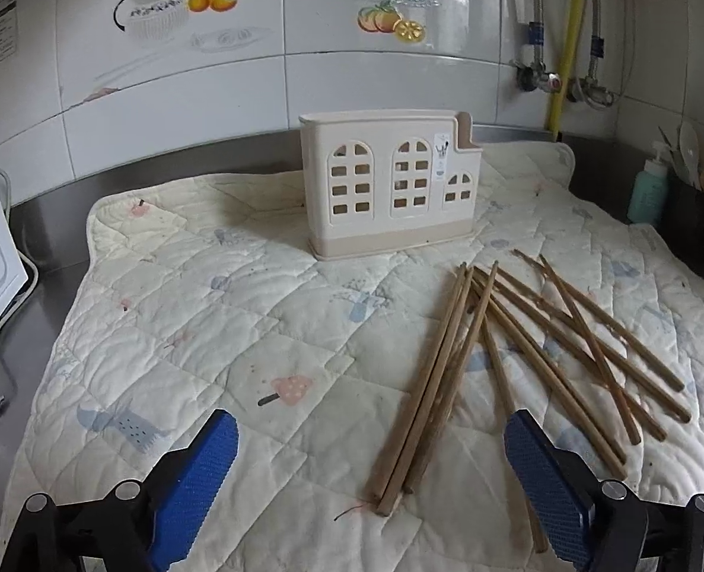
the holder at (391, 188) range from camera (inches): 13.9
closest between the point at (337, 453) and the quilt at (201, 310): point at (337, 453)
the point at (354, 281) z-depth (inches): 13.3
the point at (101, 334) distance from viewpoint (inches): 11.1
